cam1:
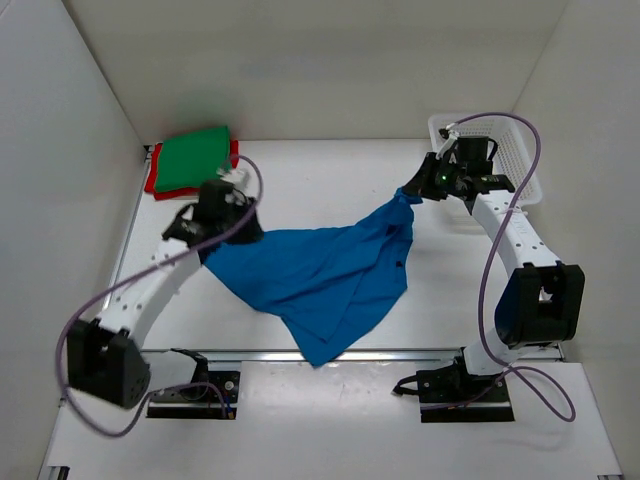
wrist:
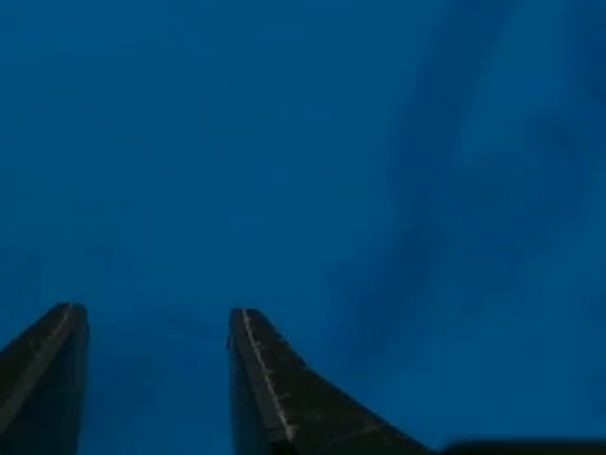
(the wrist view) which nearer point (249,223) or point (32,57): point (32,57)
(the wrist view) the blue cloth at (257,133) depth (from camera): 32 cm
